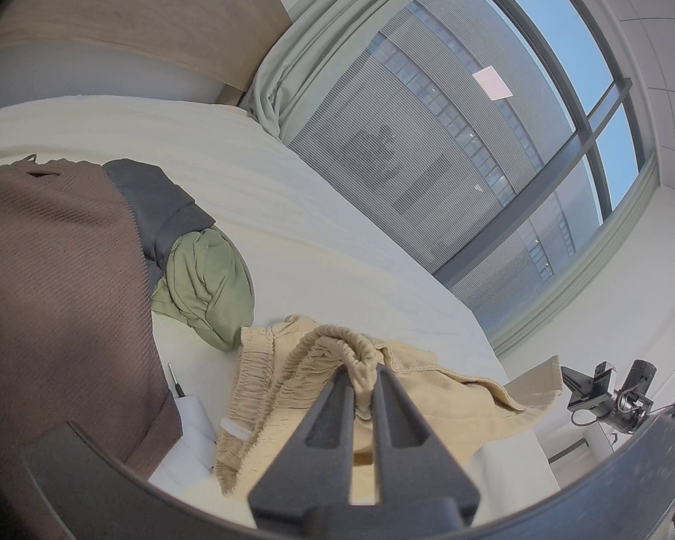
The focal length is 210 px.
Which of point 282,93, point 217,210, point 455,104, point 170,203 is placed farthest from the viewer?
point 455,104

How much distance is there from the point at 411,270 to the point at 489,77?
1.195 m

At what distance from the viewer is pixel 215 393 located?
16.5cm

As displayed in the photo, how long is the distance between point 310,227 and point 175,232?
33.8 centimetres

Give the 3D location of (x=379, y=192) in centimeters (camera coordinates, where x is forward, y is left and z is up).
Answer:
(115.4, -23.8, 44.2)

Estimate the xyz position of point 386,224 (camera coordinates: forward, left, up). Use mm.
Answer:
(1264, -300, 277)

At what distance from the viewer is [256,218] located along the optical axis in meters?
0.370

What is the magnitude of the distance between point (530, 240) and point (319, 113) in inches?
63.64

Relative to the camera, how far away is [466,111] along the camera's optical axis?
2.830 ft

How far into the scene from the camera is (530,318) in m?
1.303

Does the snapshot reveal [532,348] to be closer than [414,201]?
No

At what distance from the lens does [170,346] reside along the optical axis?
0.163 metres

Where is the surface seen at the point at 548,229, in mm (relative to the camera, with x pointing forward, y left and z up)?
(1109, -1543, 274)

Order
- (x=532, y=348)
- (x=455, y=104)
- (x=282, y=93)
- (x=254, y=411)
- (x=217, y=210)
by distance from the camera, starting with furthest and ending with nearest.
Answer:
(x=532, y=348) → (x=455, y=104) → (x=282, y=93) → (x=217, y=210) → (x=254, y=411)

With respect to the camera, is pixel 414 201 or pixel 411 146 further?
pixel 414 201

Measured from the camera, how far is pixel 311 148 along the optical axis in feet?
3.354

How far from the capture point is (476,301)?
1.431m

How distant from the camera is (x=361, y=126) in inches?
37.58

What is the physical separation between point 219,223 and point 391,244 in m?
0.876

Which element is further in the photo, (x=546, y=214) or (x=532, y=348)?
(x=532, y=348)

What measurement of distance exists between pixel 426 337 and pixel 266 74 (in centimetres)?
113.3

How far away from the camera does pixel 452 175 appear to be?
1.071m

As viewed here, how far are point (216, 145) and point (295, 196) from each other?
245 mm
